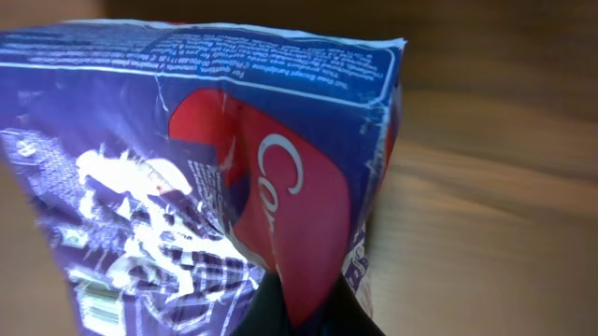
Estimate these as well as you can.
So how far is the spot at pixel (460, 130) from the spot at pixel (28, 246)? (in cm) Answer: ~24.4 cm
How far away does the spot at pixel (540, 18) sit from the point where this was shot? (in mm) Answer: ~93 mm
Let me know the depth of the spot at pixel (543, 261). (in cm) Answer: ~12.2 cm
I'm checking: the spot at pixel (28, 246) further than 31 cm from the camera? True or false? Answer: false
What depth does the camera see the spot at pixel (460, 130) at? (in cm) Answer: ~11.0 cm
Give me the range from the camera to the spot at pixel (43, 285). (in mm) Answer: ~196 mm
